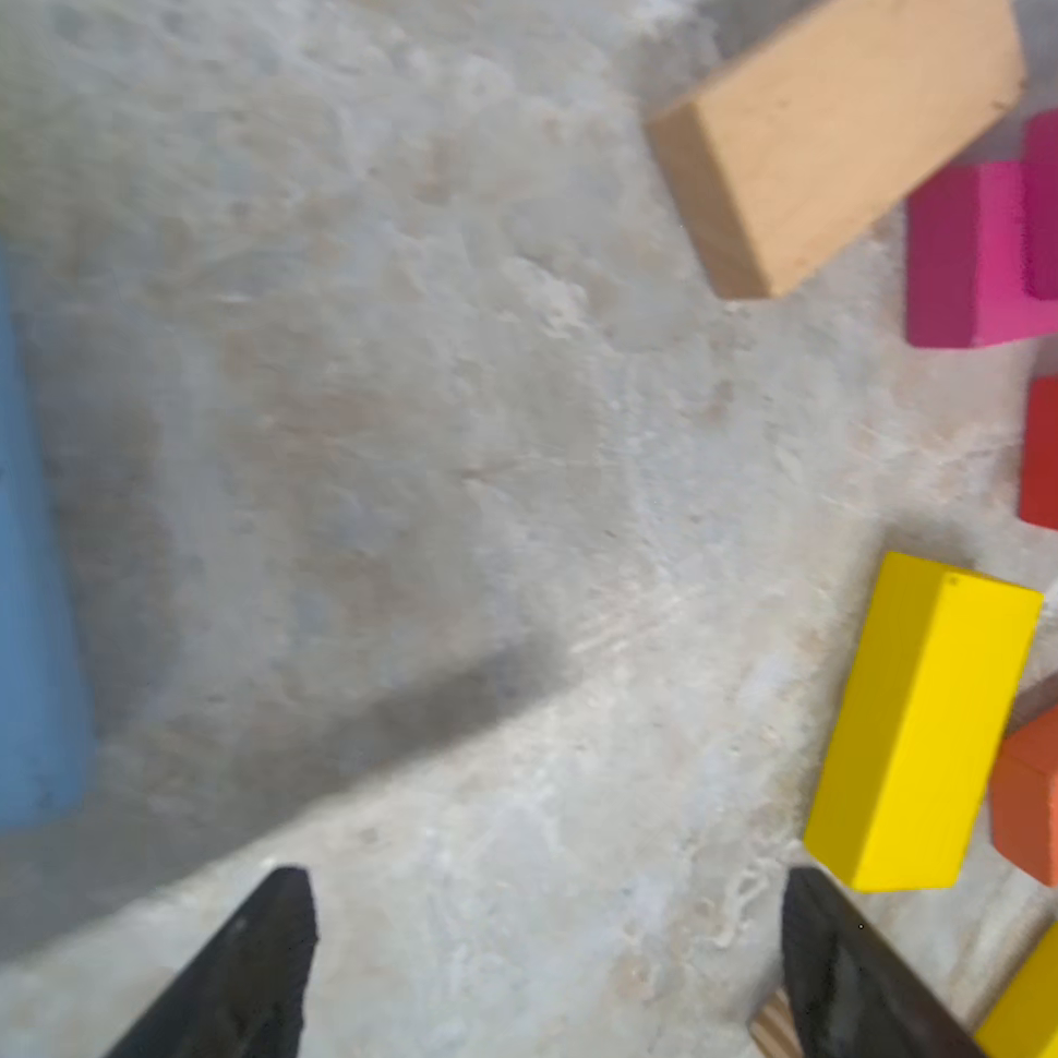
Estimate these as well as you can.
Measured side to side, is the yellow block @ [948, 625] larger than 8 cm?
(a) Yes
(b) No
b
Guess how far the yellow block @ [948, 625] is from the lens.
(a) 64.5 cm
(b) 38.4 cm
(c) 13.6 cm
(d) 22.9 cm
c
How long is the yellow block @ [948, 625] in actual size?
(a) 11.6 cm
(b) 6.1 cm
b
